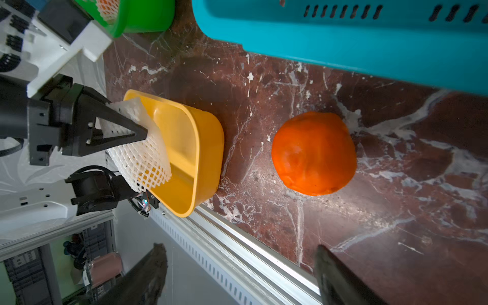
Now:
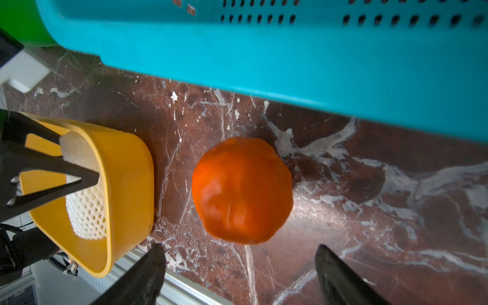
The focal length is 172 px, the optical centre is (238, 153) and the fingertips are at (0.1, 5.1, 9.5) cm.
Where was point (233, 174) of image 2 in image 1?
[314, 137]
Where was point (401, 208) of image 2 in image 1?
[465, 189]
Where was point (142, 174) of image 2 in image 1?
[218, 140]
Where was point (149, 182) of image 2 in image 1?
[220, 148]
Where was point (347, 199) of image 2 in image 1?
[407, 176]
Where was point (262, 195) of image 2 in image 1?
[334, 155]
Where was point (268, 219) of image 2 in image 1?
[335, 175]
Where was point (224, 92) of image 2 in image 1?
[300, 74]
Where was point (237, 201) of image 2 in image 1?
[313, 157]
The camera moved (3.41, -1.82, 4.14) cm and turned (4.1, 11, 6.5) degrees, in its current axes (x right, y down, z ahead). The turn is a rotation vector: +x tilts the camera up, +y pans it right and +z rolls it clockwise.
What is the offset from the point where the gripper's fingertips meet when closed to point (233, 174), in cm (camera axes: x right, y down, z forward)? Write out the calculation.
Same point in image 1: (314, 137)
Lens distortion: small
Without the rotation = (314, 137) rotated by (-4.1, -11, -6.5) degrees = (276, 144)
Shift in x = 276 - 233 = 43 px
Pixels from centre = 276 - 238 = 38 px
Depth = (focal length * move right - pixels from centre * move ahead) / shift = (172 * 3.41 - 38 * 4.14) / 43 = (586.52 - 157.32) / 43 = 429.2 / 43 = 10.0 cm
Right of the camera = (x - centre x) * depth / focal length = (233 - 238) * 10.0 / 172 = -0.3 cm
Down from the camera = (y - centre y) * depth / focal length = (174 - 153) * 10.0 / 172 = 1.2 cm
From the fingertips = (right, down, depth) - fingertips = (-0.3, 1.2, 10.0) - (0.1, 5.1, 9.5) = (-0.4, -3.9, 0.5) cm
Is that point where the fingertips would close? no
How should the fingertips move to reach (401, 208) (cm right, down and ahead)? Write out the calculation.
Same point in image 1: (465, 189)
Lens distortion: small
Without the rotation = (465, 189) rotated by (-4.1, -11, -6.5) degrees = (396, 174)
Shift in y = 174 - 208 = -34 px
Pixels from centre = 174 - 153 = 21 px
Depth = (focal length * move down - pixels from centre * move ahead) / shift = (172 * (-1.82) - 21 * 4.14) / (-34) = (-313.04 - 86.94) / (-34) = -399.98 / (-34) = 11.8 cm
Right of the camera ≈ 11.3 cm
Down from the camera ≈ 3.5 cm
From the fingertips = (right, down, depth) - fingertips = (11.3, 3.5, 11.8) - (0.1, 5.1, 9.5) = (11.2, -1.6, 2.3) cm
Is that point where the fingertips would close? no
